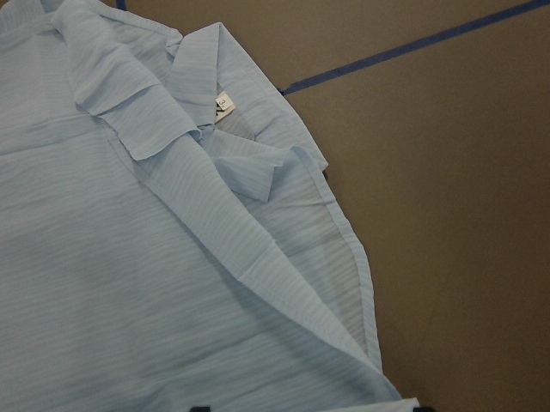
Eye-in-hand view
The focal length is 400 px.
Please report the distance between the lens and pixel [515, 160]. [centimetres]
Approximately 30.6 cm.
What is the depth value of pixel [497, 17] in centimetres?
Approximately 36.7 cm.
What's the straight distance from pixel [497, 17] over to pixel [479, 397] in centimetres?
Approximately 32.7 cm.
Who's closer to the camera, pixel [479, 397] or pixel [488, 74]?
Pixel [479, 397].
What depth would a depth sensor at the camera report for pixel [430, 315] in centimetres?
Approximately 26.9 cm.
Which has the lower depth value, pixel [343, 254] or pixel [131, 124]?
Pixel [343, 254].
